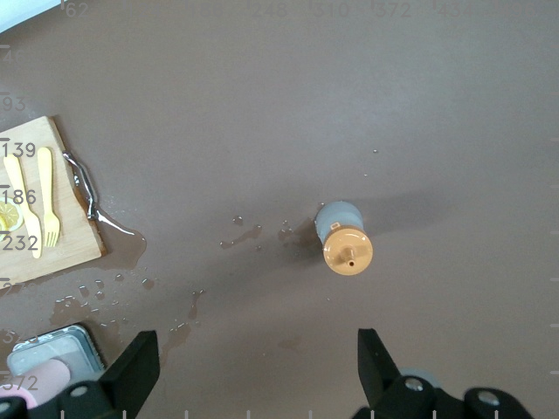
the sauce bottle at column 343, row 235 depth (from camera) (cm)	36.8
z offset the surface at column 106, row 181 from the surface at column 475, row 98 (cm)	7.4
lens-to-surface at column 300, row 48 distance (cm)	48.8
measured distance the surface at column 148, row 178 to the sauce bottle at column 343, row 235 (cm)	33.9
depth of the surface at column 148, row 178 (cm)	54.2
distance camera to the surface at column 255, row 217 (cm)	53.5
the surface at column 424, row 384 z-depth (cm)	10.2
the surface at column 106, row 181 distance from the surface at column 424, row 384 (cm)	56.5
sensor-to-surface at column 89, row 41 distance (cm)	51.7
